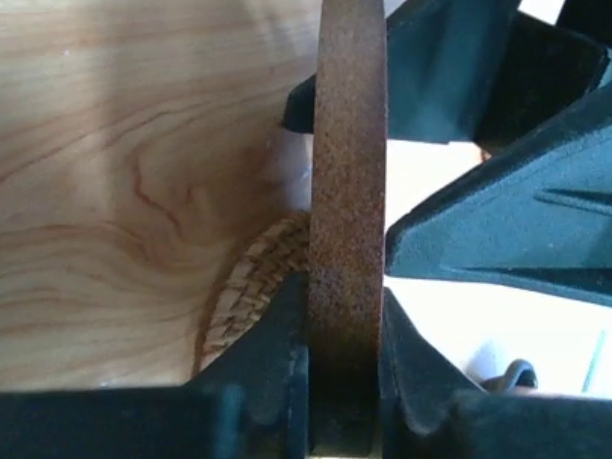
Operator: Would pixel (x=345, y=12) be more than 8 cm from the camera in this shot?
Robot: yep
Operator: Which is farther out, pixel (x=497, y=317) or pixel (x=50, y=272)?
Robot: pixel (x=497, y=317)
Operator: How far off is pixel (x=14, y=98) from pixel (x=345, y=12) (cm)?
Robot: 6.7 cm
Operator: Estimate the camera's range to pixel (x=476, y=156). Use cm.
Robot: 33.9 cm
